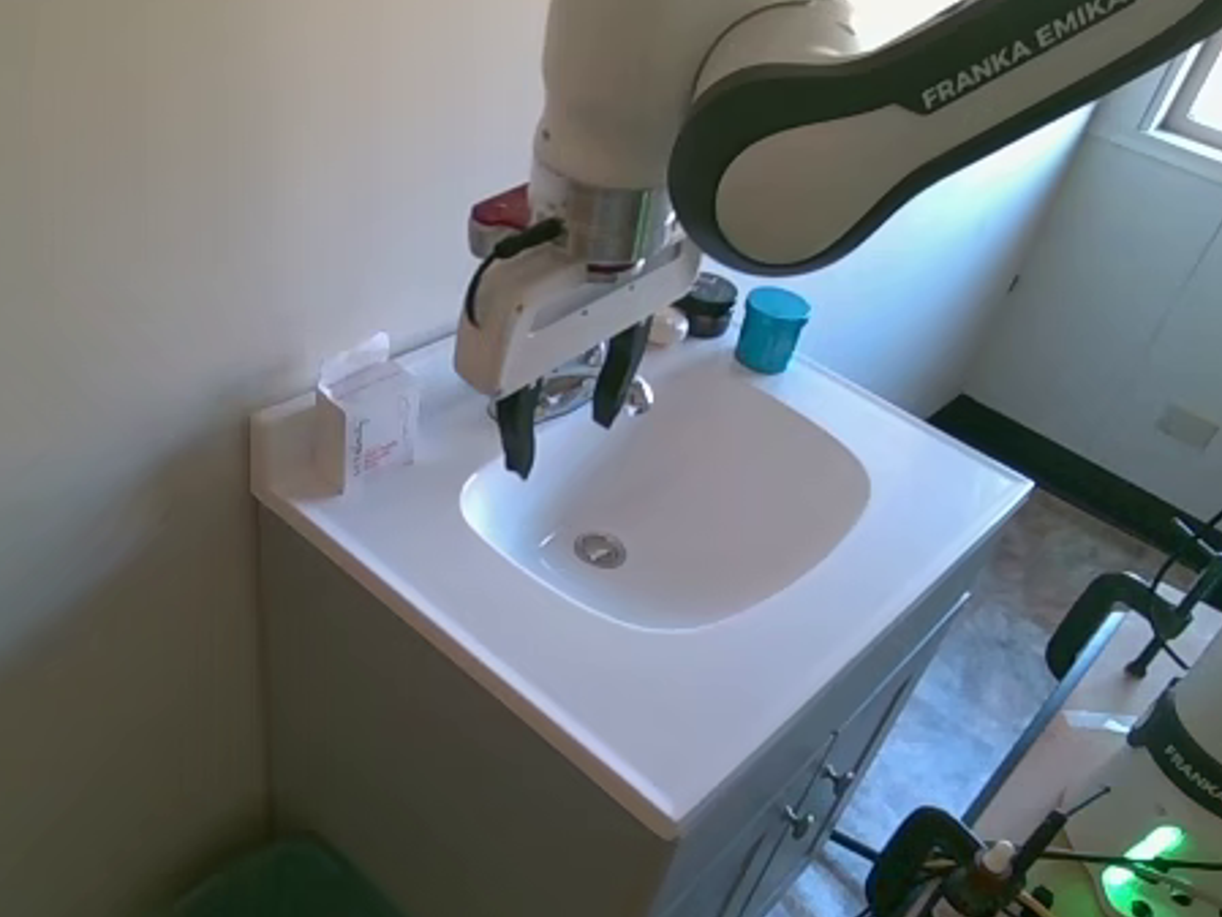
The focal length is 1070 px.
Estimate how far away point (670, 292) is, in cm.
72.4
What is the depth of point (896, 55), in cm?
45.9
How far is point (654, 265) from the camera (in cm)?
69.3
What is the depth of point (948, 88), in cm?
45.4
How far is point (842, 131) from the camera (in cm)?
46.7
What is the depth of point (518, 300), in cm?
60.4
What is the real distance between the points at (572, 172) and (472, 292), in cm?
8.4
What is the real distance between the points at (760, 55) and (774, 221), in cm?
8.1
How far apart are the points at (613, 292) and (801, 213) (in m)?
0.199
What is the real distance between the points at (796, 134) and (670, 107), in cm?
11.0
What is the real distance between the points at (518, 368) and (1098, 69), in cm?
32.3
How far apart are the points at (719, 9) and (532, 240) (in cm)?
14.9
